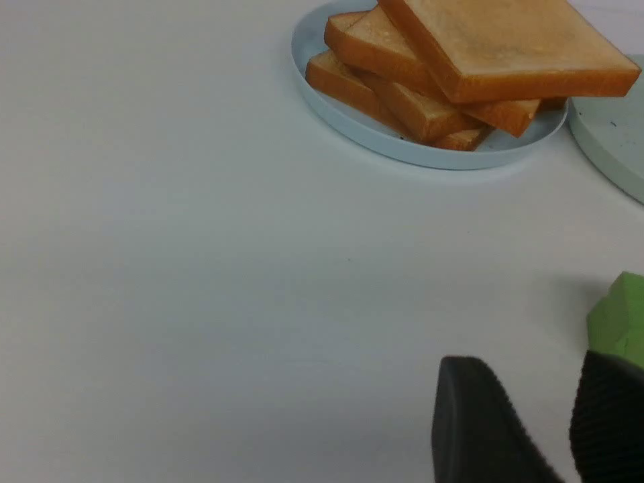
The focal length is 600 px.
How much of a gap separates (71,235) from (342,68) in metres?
0.201

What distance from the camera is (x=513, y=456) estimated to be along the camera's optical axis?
3.41 inches

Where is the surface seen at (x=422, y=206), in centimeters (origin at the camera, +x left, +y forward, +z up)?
(-5.6, 34.1, 1.9)

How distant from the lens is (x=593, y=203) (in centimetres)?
37.6

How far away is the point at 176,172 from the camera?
1.053 ft

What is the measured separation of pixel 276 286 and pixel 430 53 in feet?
0.532

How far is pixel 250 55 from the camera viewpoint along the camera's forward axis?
1.369 feet

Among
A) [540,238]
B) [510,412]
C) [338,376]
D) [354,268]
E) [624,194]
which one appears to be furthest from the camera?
[624,194]

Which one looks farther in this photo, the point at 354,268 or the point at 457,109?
the point at 457,109

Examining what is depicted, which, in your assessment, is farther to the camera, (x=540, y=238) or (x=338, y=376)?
(x=540, y=238)

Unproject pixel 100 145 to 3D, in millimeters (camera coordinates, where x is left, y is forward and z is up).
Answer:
(119, 323, 52)

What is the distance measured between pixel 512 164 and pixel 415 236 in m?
0.106

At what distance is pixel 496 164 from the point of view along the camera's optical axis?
0.378 metres

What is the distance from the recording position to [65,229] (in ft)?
0.912

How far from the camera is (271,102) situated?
383 millimetres

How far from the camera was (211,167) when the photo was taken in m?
0.329

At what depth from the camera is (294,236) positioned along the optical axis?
1.002ft

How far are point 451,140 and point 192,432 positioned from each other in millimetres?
232

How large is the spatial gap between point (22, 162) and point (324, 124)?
17.3 centimetres

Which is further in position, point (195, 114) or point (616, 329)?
point (195, 114)

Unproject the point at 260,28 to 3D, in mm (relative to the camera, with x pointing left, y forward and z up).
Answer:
(45, 447, 157)

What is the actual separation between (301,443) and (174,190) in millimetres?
148

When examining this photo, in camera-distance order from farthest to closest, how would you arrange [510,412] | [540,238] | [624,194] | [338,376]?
1. [624,194]
2. [540,238]
3. [338,376]
4. [510,412]
